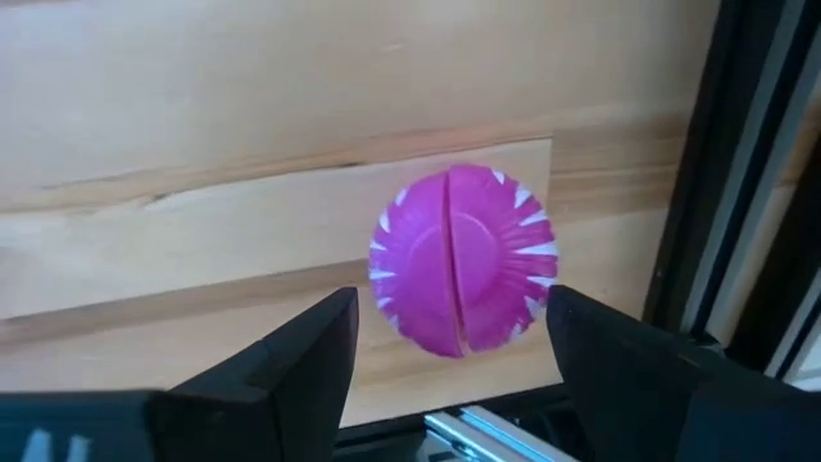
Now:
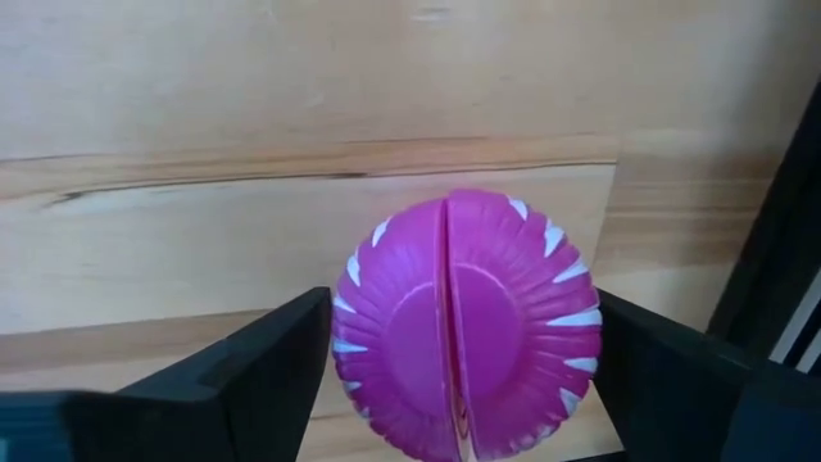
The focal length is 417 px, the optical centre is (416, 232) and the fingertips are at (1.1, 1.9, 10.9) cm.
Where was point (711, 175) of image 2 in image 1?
[633, 138]
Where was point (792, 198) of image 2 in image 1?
[698, 151]
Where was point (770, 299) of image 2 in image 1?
[692, 233]
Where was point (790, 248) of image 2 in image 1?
[701, 191]
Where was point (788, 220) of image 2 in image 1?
[698, 169]
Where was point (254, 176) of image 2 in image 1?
[283, 171]
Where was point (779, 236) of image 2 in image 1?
[693, 182]
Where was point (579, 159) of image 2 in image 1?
[522, 137]
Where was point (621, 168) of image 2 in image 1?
[556, 140]
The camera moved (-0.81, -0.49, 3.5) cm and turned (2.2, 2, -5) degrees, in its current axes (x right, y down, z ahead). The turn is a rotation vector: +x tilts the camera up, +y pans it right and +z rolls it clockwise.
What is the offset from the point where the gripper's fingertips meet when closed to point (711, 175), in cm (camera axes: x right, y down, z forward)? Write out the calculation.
Same point in image 1: (633, 138)
Lens distortion: small
Without the rotation = (633, 138) rotated by (-2.2, -2, 5) degrees = (620, 174)
Shift in x = 620 - 711 = -91 px
Pixels from centre = 620 - 416 = 204 px
Depth = (focal length × move right - pixels from centre × move ahead) / shift = (417 × (-0.81) - 204 × 3.5) / (-91) = (-337.77 - 714) / (-91) = -1051.77 / (-91) = 11.6 cm
Right of the camera = (x - centre x) × depth / focal length = (711 - 416) × 11.6 / 417 = 8.2 cm
Down from the camera = (y - centre y) × depth / focal length = (175 - 232) × 11.6 / 417 = -1.6 cm
From the fingertips = (right, down, depth) - fingertips = (8.2, -1.6, 11.6) - (1.1, 1.9, 10.9) = (7.1, -3.5, 0.7) cm
If I closed now, would that point be between the fingertips? no
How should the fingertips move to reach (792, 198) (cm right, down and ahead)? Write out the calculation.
Same point in image 1: (698, 151)
Lens distortion: small
Without the rotation = (698, 151) rotated by (-2.2, -2, 5) degrees = (681, 193)
Shift in x = 681 - 792 = -111 px
Pixels from centre = 681 - 416 = 265 px
Depth = (focal length × move right - pixels from centre × move ahead) / shift = (417 × (-0.81) - 265 × 3.5) / (-111) = (-337.77 - 927.5) / (-111) = -1265.27 / (-111) = 11.4 cm
Right of the camera = (x - centre x) × depth / focal length = (792 - 416) × 11.4 / 417 = 10.3 cm
Down from the camera = (y - centre y) × depth / focal length = (198 - 232) × 11.4 / 417 = -0.9 cm
From the fingertips = (right, down, depth) - fingertips = (10.3, -0.9, 11.4) - (1.1, 1.9, 10.9) = (9.2, -2.8, 0.5) cm
If I closed now, would that point be between the fingertips? no
